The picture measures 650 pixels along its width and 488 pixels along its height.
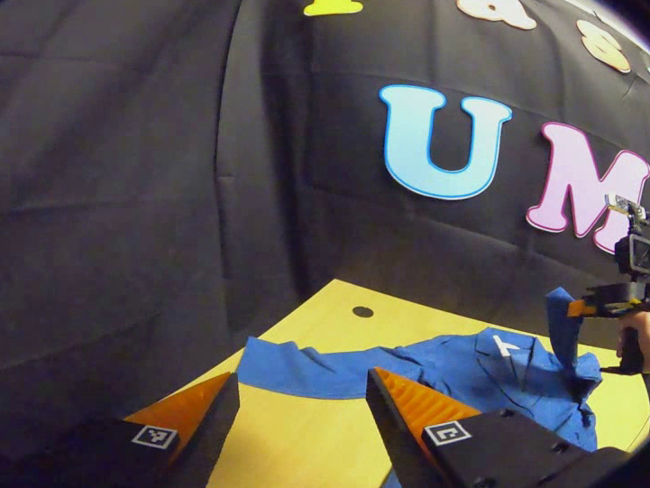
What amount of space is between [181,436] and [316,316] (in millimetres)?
616

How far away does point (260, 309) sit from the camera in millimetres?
1017

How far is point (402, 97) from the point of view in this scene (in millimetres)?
628

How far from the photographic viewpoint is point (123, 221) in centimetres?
59.7

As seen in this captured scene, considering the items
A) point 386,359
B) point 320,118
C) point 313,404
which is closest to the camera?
point 313,404

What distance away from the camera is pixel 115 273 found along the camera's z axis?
59.7 centimetres

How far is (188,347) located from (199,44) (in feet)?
3.62

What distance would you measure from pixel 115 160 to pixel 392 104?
713 mm

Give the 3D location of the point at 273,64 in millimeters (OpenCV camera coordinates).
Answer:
(-145, -641, 730)

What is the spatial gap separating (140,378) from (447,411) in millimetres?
933

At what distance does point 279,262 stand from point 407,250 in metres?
0.44

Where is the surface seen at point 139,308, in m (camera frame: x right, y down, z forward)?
(-0.512, 0.201, 0.662)

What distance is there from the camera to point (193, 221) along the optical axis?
77.0 centimetres

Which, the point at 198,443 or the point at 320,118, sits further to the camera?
the point at 320,118

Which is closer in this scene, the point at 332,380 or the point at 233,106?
the point at 332,380

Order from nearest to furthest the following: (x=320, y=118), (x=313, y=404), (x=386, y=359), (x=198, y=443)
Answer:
1. (x=198, y=443)
2. (x=313, y=404)
3. (x=386, y=359)
4. (x=320, y=118)

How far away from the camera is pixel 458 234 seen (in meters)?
0.69

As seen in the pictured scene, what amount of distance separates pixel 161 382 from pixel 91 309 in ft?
1.28

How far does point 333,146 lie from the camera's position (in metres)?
0.76

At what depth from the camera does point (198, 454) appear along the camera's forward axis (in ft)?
0.23

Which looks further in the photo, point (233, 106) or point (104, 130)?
point (233, 106)

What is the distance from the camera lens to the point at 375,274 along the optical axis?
842 mm

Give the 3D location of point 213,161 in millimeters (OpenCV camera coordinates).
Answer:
(-325, -282, 774)
